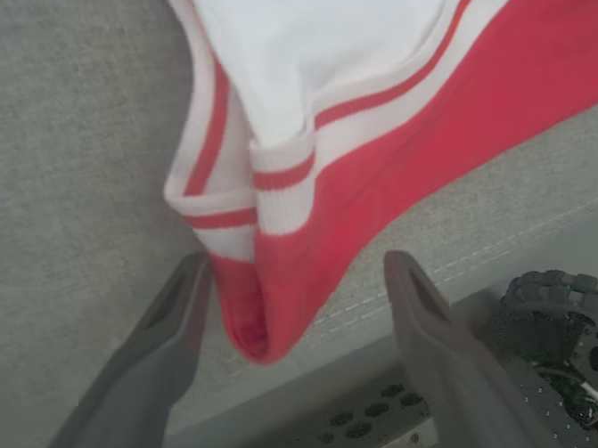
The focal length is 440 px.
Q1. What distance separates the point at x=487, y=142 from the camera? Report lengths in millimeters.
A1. 157 mm

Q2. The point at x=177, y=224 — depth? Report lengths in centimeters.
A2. 11.9 cm

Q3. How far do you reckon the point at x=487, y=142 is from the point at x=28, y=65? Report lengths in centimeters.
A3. 14.3 cm

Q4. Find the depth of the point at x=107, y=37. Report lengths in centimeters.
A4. 11.1 cm

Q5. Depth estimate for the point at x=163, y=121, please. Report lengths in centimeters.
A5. 11.6 cm

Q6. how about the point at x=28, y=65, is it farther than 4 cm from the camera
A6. Yes

